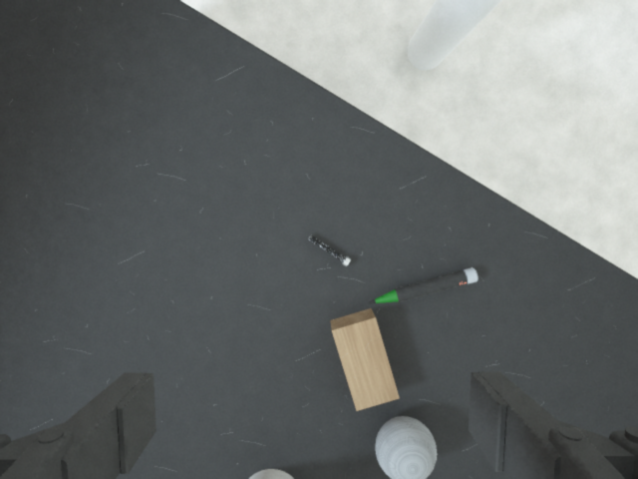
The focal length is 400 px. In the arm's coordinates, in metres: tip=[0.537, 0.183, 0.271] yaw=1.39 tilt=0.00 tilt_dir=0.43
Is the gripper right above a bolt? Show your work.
Bolt: pixel (330, 250)
Going straight down, the gripper lands at: (313, 260)
Gap right in the picture: about 0.015 m
Gap up in the picture: about 0.010 m
Picture right, in the arm's axes = (cos(yaw), sin(yaw)) = (cos(1.39), sin(1.39)) = (0.180, 0.984)
Picture up, in the arm's axes = (-sin(yaw), cos(yaw)) = (-0.984, 0.180)
Move = gap right * picture right + gap up * picture up = 0.015 * (0.180, 0.984) + 0.010 * (-0.984, 0.180) = (-0.007, 0.017) m
New position = tip + move = (0.537, 0.183) + (-0.007, 0.017) = (0.530, 0.200) m
Length of the move = sqrt((-0.007)^2 + 0.017^2) = 0.018 m
Lined up (within 0.02 m)? 0.018 < 0.02, so yes
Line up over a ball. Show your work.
Ball: pixel (406, 449)
Going straight down, the gripper lands at: (313, 260)
Gap right in the picture: about 0.083 m
Gap up in the picture: about -0.160 m
Picture right, in the arm's axes = (cos(yaw), sin(yaw)) = (cos(1.39), sin(1.39)) = (0.180, 0.984)
Picture up, in the arm's axes = (-sin(yaw), cos(yaw)) = (-0.984, 0.180)
Move = gap right * picture right + gap up * picture up = 0.083 * (0.180, 0.984) + (-0.160) * (-0.984, 0.180) = (0.172, 0.053) m
New position = tip + move = (0.537, 0.183) + (0.172, 0.053) = (0.709, 0.236) m
Length of the move = sqrt(0.172^2 + 0.053^2) = 0.180 m
Lined up before moving (within 0.02 m)? 0.180 >= 0.02, so no
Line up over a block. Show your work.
Block: pixel (364, 359)
Going straight down, the gripper lands at: (313, 260)
Gap right in the picture: about 0.047 m
Gap up in the picture: about -0.087 m
Picture right, in the arm's axes = (cos(yaw), sin(yaw)) = (cos(1.39), sin(1.39)) = (0.180, 0.984)
Picture up, in the arm's axes = (-sin(yaw), cos(yaw)) = (-0.984, 0.180)
Move = gap right * picture right + gap up * picture up = 0.047 * (0.180, 0.984) + (-0.087) * (-0.984, 0.180) = (0.094, 0.031) m
New position = tip + move = (0.537, 0.183) + (0.094, 0.031) = (0.631, 0.214) m
Length of the move = sqrt(0.094^2 + 0.031^2) = 0.099 m
Lined up before moving (within 0.02 m)? 0.099 >= 0.02, so no
